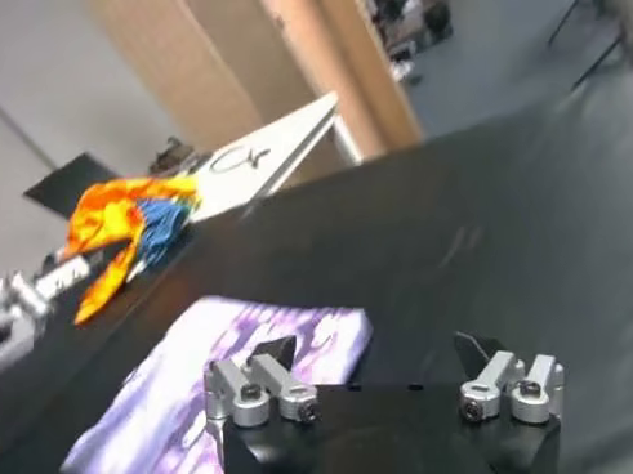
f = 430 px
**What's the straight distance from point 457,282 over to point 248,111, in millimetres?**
2254

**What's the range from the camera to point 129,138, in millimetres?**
3934

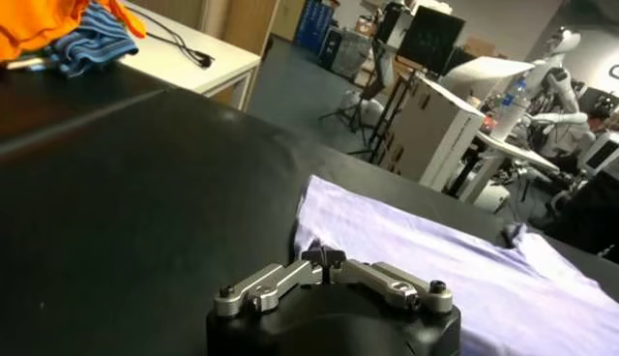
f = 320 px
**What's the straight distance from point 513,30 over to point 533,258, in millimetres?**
6962

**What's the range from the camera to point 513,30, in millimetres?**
5845

